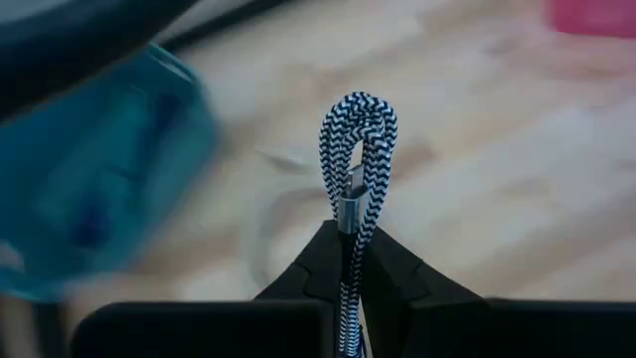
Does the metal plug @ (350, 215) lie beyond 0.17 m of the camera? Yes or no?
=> No.
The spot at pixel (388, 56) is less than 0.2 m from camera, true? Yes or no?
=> No.
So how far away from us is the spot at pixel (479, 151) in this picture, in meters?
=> 0.304 m.
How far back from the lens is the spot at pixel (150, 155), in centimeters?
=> 30.5 cm.
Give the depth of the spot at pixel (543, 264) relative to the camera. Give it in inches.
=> 10.9 in.
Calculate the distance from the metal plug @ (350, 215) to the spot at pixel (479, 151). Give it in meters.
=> 0.260 m.
